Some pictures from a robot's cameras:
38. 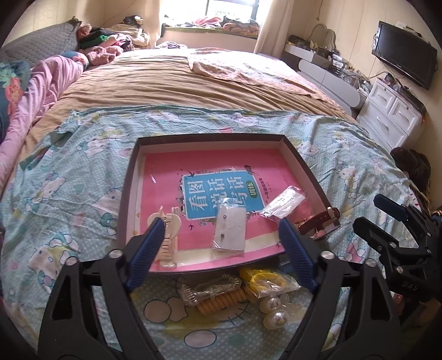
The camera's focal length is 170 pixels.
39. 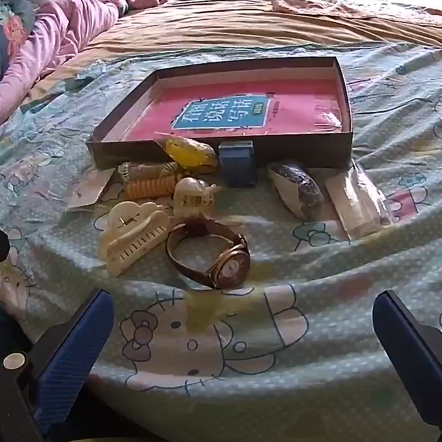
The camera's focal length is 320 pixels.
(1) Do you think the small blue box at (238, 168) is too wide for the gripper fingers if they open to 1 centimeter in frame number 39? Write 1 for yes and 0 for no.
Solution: 1
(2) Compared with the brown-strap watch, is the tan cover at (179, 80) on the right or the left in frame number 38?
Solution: Left
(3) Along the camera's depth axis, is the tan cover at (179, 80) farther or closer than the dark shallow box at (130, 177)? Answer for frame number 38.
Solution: Farther
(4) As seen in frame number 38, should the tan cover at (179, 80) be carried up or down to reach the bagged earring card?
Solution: Down
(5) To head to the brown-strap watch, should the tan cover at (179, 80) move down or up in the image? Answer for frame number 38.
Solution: Down
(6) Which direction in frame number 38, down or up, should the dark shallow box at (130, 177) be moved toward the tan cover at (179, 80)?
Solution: Up
